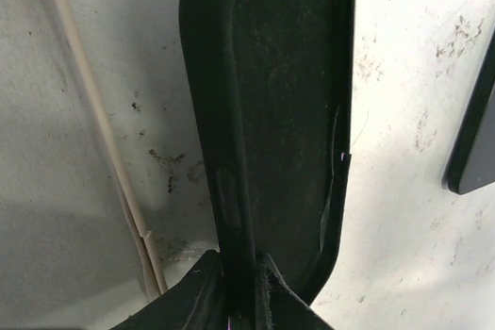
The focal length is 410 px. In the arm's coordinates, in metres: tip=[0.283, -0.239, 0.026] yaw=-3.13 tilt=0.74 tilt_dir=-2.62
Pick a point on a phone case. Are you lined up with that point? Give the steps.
Phone case: pixel (280, 106)
Spot straight below the gripper: (215, 239)
Offset right in the image ≈ 0.024 m
Offset up in the image ≈ 0.051 m
Image right, in the arm's axes = (cos(yaw), sin(yaw)) = (cos(-3.13), sin(-3.13)) = (-1.000, -0.012)
Image up, in the arm's axes = (-sin(yaw), cos(yaw)) = (0.012, -1.000)
Move = offset right × image right + offset up × image up = 0.024 × (-1.000, -0.012) + 0.051 × (0.012, -1.000) = (-0.023, -0.051) m
Goal = tip + move = (0.283, -0.239) + (-0.023, -0.051) = (0.260, -0.290) m
Distance to move = √((-0.023)² + (-0.051)²) = 0.056 m
Lined up (within 0.02 m)? 0.056 ≥ 0.02, so no
